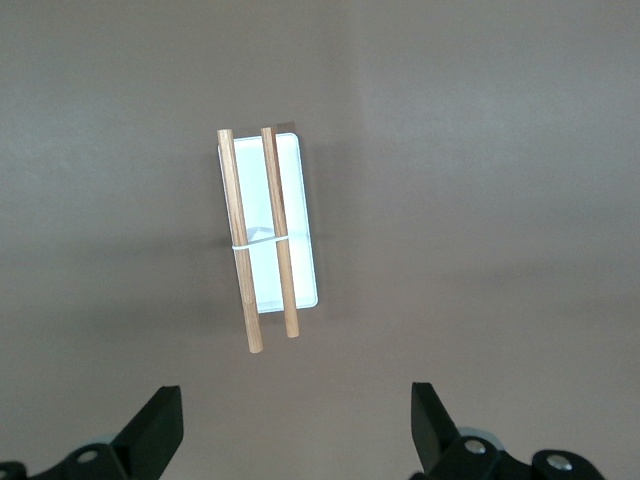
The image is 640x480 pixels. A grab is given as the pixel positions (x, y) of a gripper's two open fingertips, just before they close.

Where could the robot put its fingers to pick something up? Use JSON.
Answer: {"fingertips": [[267, 235], [297, 232]]}

